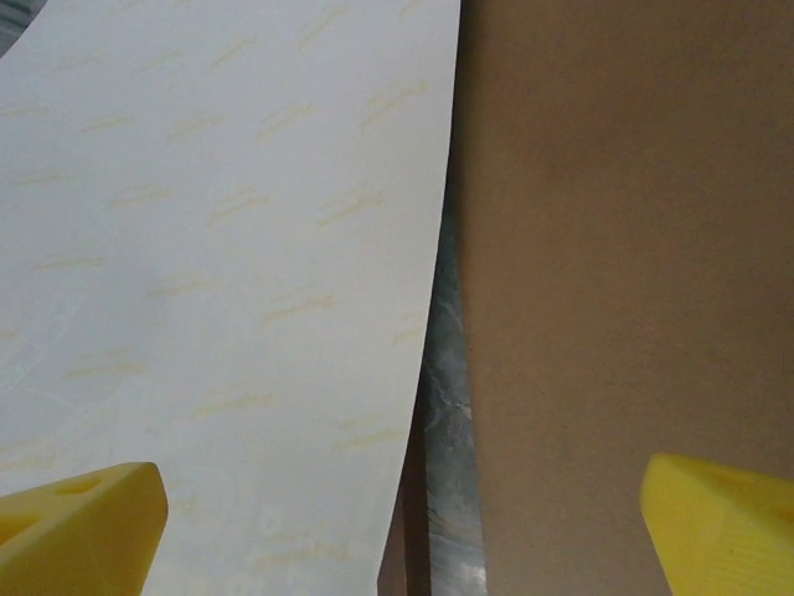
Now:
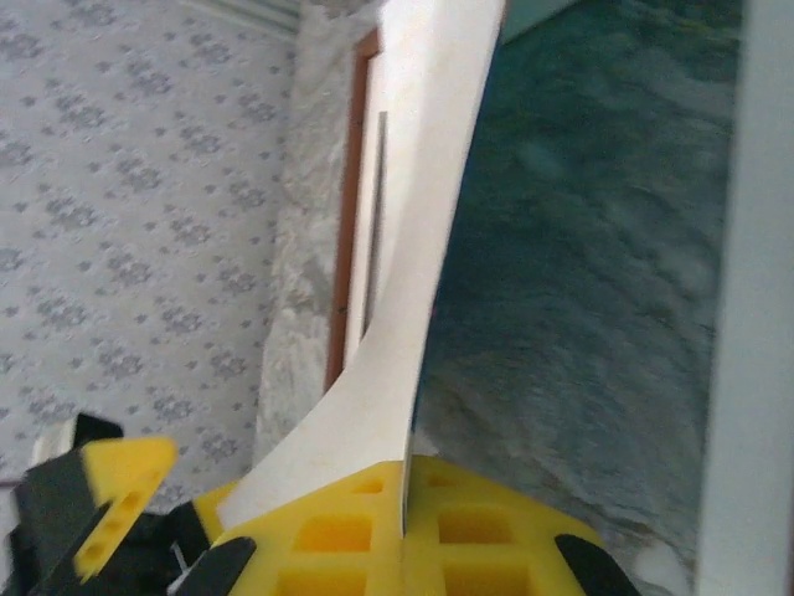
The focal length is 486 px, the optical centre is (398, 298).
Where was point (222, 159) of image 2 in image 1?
out of view
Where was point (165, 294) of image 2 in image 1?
out of view
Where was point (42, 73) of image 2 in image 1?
out of view
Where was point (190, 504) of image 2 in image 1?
out of view
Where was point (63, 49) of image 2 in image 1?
out of view
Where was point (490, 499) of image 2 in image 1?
on the gripper
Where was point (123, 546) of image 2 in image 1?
out of view
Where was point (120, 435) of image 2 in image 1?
out of view
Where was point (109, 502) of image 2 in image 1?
out of view
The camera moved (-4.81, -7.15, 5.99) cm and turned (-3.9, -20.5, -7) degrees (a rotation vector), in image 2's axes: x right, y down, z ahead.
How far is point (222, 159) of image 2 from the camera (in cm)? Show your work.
Match in image 1: out of view, so can't triangulate
Estimated depth: about 62.7 cm
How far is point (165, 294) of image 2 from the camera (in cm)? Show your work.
Match in image 1: out of view, so can't triangulate
Estimated depth: about 61.0 cm
